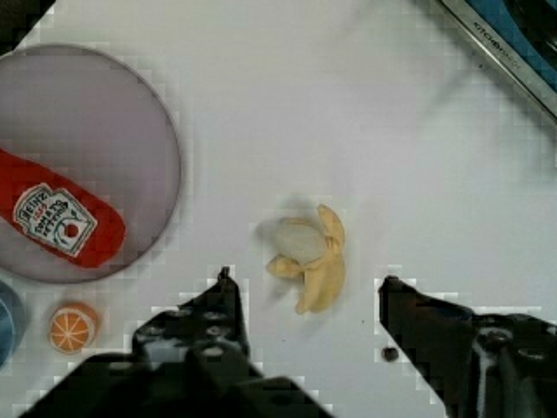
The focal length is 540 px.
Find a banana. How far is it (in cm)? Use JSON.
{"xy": [310, 256], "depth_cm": 56.9}
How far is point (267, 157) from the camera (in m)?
0.59
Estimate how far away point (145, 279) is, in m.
0.58
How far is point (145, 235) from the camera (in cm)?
57.4
